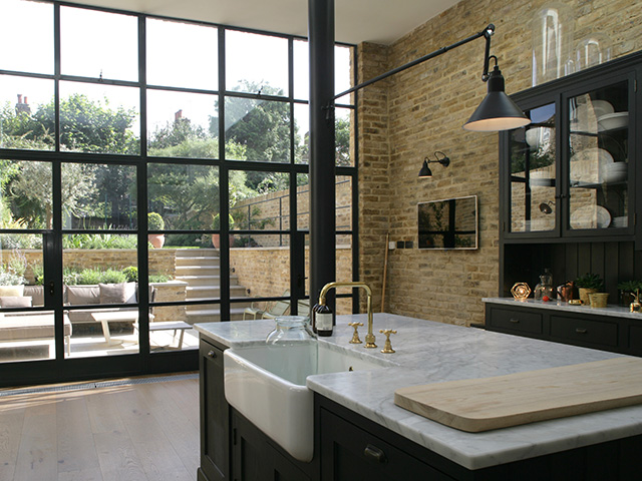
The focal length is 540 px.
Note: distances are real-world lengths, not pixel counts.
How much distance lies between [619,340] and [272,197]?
152 inches

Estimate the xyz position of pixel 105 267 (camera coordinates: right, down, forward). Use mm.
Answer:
(-2193, 271, 5492)

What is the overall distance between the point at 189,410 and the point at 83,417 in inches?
31.7

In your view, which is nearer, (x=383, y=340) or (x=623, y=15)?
(x=383, y=340)

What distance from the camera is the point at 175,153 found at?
5.78 metres

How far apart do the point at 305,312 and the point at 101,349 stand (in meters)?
2.22

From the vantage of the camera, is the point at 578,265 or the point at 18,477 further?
the point at 578,265

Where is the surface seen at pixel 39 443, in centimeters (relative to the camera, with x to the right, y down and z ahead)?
(-193, 139, 370)

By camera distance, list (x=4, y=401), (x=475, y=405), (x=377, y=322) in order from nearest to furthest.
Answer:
(x=475, y=405), (x=377, y=322), (x=4, y=401)

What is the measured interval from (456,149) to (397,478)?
4.59 metres

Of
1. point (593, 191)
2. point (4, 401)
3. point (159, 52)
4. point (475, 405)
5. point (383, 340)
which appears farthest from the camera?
point (159, 52)

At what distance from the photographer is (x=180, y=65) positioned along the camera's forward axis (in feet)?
19.1

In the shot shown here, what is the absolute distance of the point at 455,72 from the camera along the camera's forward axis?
5.50m

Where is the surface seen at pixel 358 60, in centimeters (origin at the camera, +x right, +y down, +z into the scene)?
(46, -220, 657)

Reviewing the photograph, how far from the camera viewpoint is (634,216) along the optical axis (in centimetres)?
336

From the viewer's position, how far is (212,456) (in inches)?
111

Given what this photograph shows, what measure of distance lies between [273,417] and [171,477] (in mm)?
1767

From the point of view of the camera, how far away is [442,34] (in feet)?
18.7

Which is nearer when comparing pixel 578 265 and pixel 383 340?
pixel 383 340

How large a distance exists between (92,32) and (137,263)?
241cm

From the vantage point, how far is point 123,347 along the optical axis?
556cm

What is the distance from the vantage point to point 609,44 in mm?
3785

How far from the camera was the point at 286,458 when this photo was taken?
1.86 m
